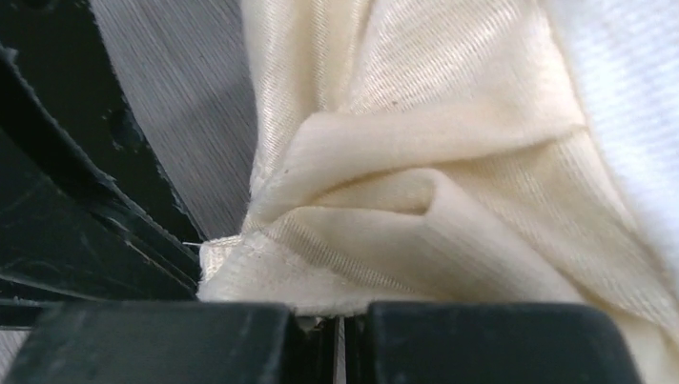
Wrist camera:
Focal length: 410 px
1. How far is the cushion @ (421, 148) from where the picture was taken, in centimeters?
Looks like 6.6 cm.
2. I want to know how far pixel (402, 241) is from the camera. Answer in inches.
Depth: 2.5 in.
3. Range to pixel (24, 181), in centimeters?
Looks like 6.9 cm.
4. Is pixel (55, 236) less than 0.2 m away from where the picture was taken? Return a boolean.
True
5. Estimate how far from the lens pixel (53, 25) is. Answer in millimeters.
Maybe 69 mm.
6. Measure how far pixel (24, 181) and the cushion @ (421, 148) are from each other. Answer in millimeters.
About 66 mm.
